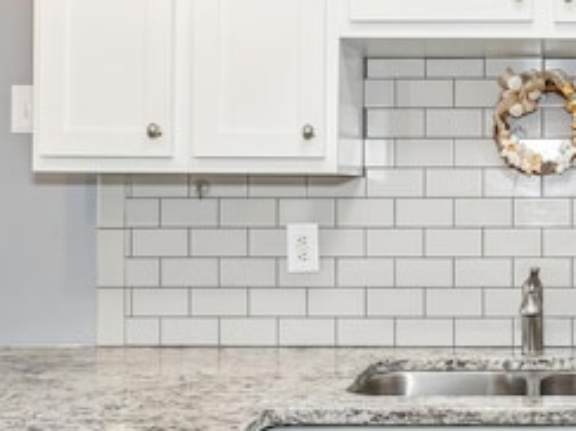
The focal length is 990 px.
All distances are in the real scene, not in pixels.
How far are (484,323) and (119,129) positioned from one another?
39.1 inches

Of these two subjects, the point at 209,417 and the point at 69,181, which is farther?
the point at 69,181

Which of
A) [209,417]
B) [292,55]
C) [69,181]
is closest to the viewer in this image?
[209,417]

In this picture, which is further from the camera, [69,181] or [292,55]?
[69,181]

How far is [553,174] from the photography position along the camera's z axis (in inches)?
93.9

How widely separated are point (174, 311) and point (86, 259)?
0.26m

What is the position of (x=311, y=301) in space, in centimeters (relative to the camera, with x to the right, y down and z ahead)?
(6, 22, 252)

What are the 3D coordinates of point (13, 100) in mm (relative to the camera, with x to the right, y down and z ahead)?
(-683, -294, 2625)

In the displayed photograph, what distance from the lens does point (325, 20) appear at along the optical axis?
219 centimetres

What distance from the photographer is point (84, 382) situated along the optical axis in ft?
7.02

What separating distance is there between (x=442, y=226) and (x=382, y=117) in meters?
0.31

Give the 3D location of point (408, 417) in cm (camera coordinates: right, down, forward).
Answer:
(23, 38, 183)

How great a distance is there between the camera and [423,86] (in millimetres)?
2456

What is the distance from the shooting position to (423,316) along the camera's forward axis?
247cm

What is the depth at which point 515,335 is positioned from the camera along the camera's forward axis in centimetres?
242

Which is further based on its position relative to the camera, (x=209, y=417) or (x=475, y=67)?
(x=475, y=67)

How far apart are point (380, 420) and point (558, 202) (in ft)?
2.83

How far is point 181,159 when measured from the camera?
226 centimetres

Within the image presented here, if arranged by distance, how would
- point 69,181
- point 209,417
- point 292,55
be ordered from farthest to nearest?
1. point 69,181
2. point 292,55
3. point 209,417

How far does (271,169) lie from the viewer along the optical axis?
223 centimetres

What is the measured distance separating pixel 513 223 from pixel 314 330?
0.57 m

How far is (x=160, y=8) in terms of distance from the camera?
7.38 ft

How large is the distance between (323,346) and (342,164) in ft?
1.70
